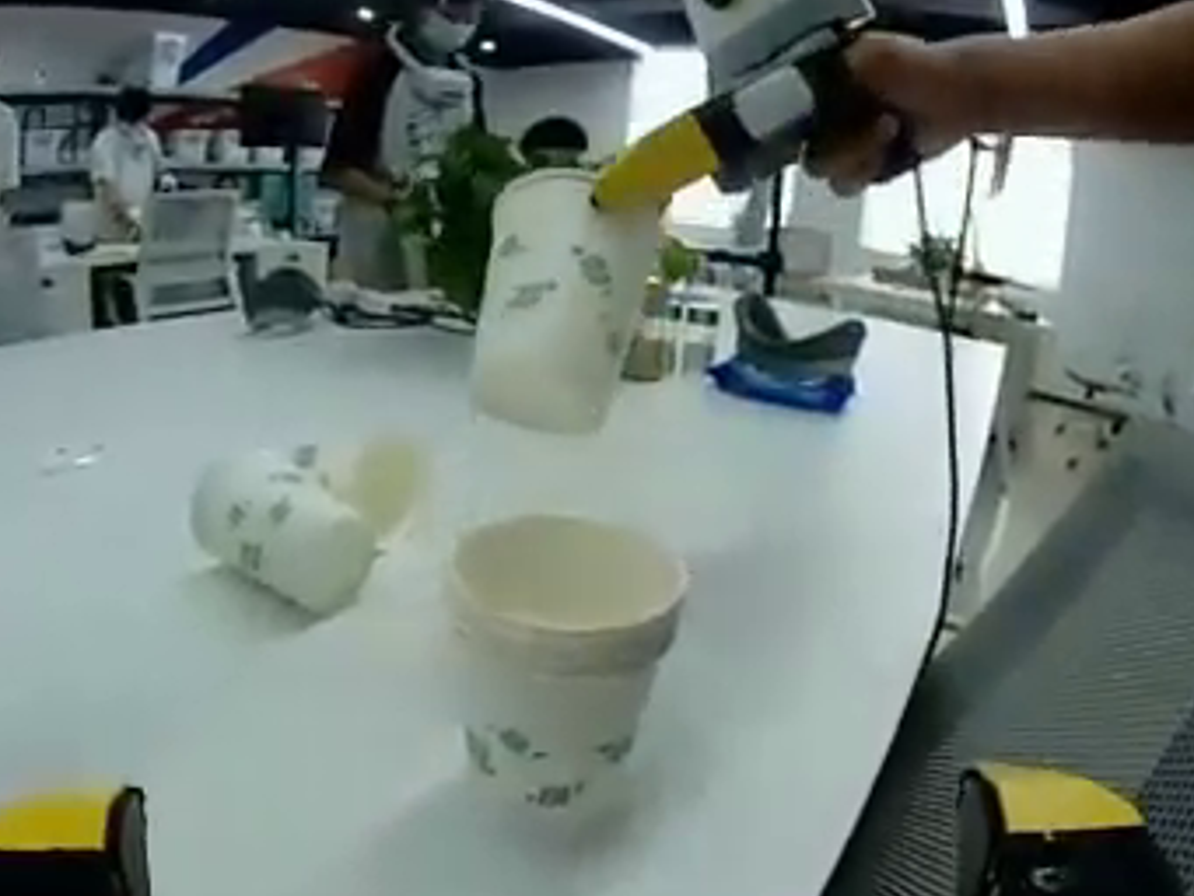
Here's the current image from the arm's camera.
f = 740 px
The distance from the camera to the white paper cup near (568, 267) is 262 mm.
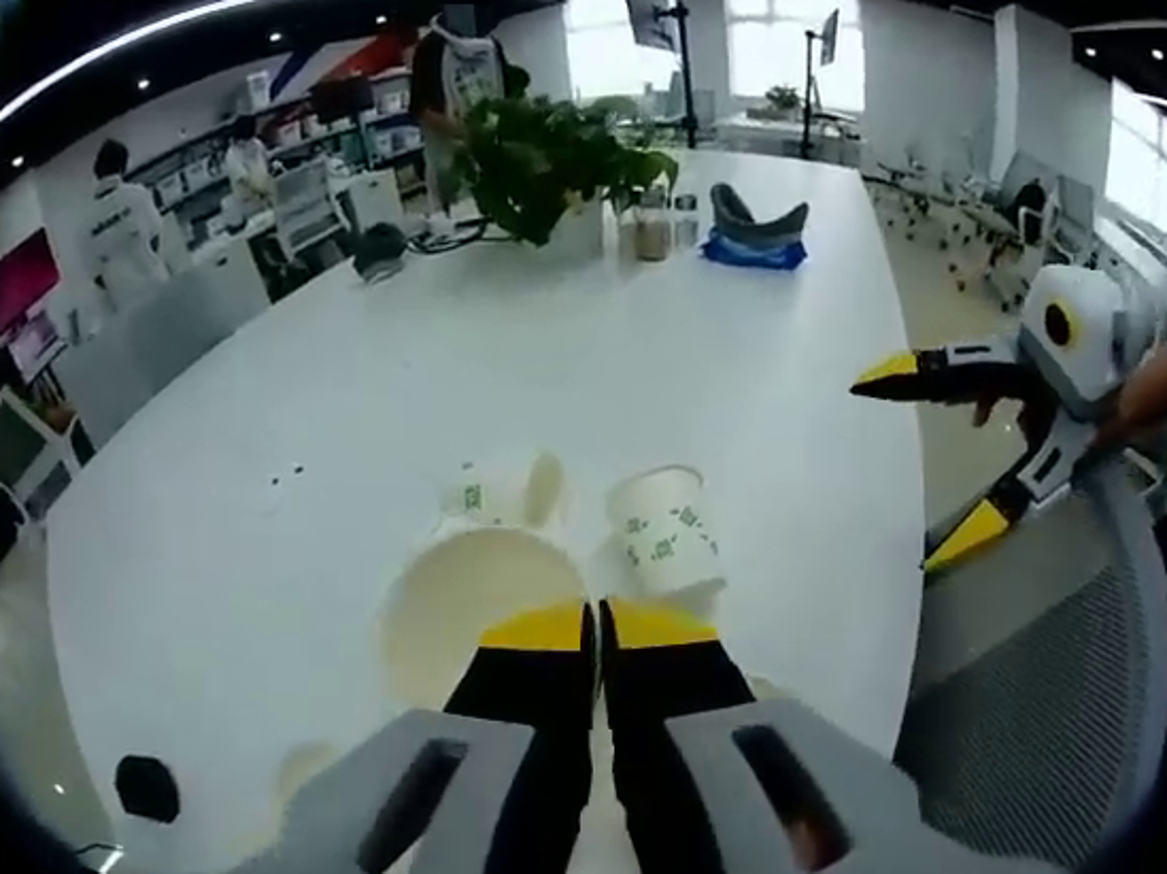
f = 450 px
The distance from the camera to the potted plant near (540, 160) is 598 mm.
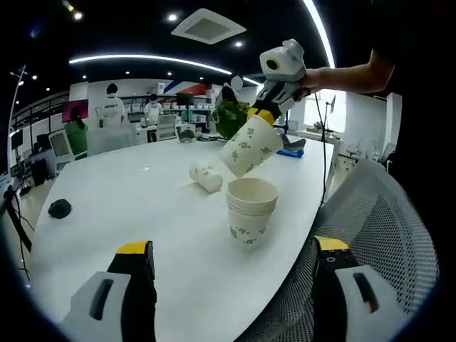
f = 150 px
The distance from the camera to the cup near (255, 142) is 217 mm.
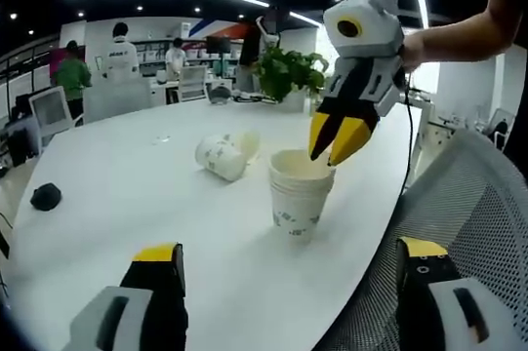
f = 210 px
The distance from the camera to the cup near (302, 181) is 188 mm.
